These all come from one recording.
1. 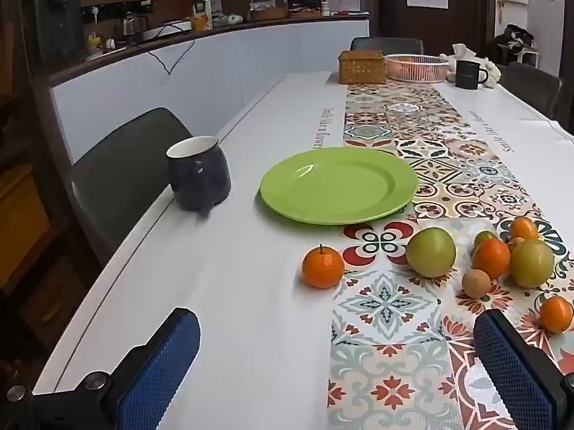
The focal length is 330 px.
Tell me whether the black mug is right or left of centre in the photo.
left
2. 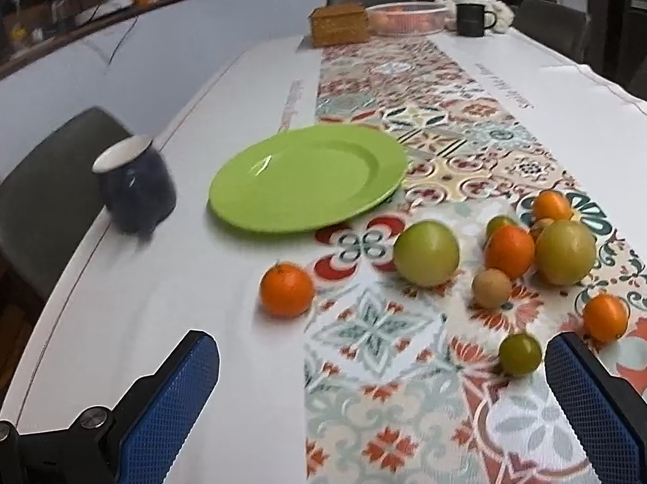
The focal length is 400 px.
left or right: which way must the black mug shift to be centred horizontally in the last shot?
right
